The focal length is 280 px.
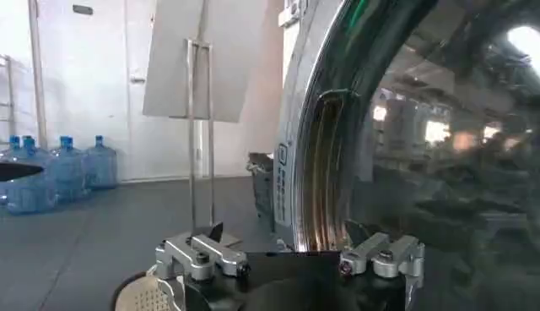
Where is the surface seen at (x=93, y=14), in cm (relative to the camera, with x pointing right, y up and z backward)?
(-199.1, 161.0, -305.5)

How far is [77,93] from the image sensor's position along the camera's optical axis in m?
3.073

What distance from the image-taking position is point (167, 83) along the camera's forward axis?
4.555 ft

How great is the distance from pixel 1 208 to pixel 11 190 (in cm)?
19.0

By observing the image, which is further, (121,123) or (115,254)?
(121,123)

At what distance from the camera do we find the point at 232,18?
1.435m

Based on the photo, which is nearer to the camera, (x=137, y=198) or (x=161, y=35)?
(x=161, y=35)

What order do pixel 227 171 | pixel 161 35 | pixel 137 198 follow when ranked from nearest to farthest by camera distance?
pixel 161 35
pixel 137 198
pixel 227 171

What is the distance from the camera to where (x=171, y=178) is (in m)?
3.656

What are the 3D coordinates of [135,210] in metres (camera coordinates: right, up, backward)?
(-1.108, -0.401, -2.235)

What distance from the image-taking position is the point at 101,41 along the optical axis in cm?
312.5

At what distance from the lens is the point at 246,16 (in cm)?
146.9

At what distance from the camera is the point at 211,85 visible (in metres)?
1.512

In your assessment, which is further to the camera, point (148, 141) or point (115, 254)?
point (148, 141)

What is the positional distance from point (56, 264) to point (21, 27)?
2729mm

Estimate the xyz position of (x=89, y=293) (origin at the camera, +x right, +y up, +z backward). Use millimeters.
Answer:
(-700, -503, -1050)

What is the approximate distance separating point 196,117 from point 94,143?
2.346 meters

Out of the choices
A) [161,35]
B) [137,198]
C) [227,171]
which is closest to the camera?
[161,35]

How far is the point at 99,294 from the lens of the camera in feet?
3.449

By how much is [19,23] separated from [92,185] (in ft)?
5.625

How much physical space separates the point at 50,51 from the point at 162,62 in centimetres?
249.2

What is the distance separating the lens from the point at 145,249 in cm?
148.1

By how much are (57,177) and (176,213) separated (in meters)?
1.233
